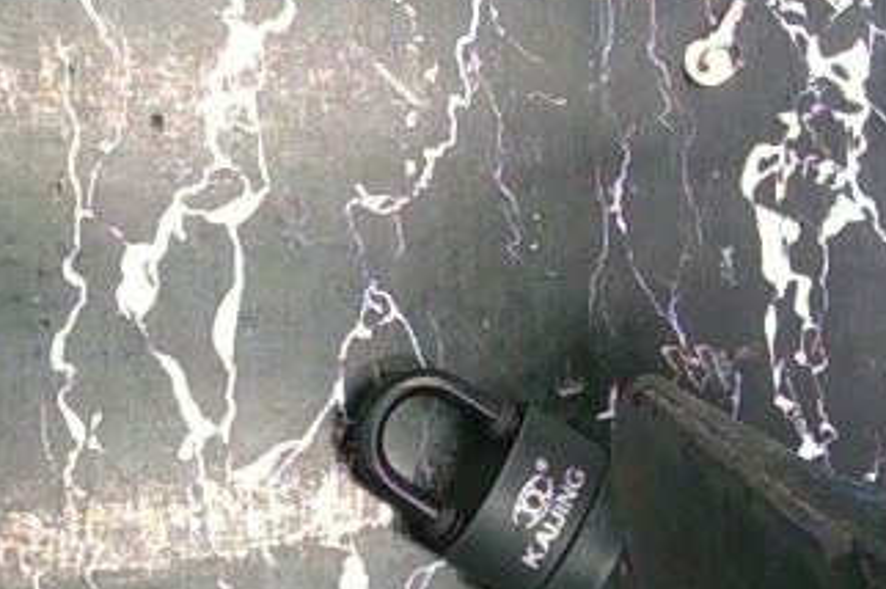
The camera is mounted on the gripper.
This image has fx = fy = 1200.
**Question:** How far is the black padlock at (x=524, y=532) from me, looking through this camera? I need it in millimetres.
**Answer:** 343

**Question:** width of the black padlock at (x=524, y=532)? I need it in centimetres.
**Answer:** 4.9

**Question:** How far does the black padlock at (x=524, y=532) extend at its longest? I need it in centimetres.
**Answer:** 8.8

